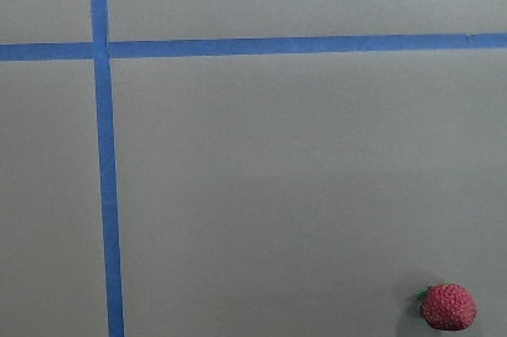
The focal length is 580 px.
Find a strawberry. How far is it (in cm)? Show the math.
Pixel: (449, 309)
Endpoints: (443, 284), (453, 330)
Size in the image = √((453 - 443)² + (330 - 284)²) = 47 px
True size ≈ 2.9 cm
Depth = focal length × true size / size in the image = 580 × 2.9 / 47 = 35.8 cm
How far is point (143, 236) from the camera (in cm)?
36.0
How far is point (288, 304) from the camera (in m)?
0.371
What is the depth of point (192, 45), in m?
0.354
